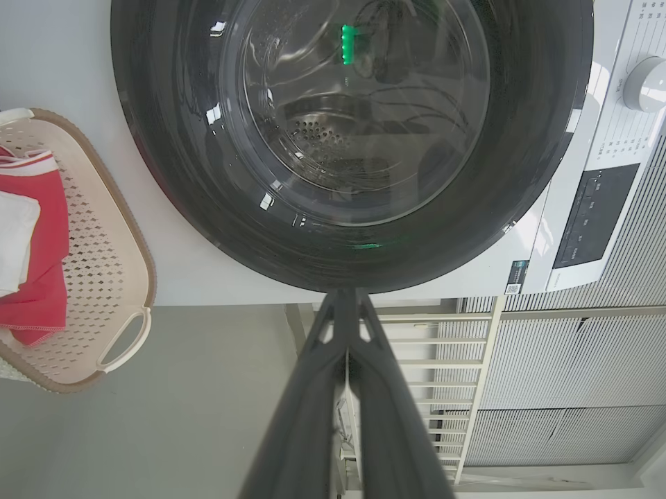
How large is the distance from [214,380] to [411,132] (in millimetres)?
908

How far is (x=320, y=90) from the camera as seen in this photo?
436 millimetres

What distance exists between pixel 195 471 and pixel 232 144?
86.3 cm

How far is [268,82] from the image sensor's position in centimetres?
43.7

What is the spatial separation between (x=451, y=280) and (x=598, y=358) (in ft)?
7.156

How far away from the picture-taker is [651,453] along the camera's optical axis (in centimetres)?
237.8

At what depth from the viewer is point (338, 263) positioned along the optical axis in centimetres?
48.6

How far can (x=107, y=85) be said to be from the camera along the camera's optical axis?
0.415 metres

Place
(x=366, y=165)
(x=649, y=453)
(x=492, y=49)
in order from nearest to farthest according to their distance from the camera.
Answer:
(x=492, y=49)
(x=366, y=165)
(x=649, y=453)

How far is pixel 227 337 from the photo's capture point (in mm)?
1114

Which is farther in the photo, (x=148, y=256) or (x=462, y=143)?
(x=148, y=256)

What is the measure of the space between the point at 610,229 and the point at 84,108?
758 millimetres

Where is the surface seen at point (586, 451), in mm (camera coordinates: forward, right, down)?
(2528, 2113, 1683)

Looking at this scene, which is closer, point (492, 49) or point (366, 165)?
point (492, 49)

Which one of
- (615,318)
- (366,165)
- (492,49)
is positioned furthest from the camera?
(615,318)

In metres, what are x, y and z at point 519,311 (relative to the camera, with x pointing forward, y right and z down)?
(1.869, 1.091, 0.363)

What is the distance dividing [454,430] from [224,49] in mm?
2938

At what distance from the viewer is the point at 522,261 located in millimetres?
512

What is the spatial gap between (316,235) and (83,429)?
0.521 m

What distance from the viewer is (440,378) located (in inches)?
87.77

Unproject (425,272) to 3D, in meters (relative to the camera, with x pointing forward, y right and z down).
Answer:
(0.471, 0.134, 0.034)

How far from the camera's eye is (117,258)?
0.532m

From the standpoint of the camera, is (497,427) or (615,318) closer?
(615,318)
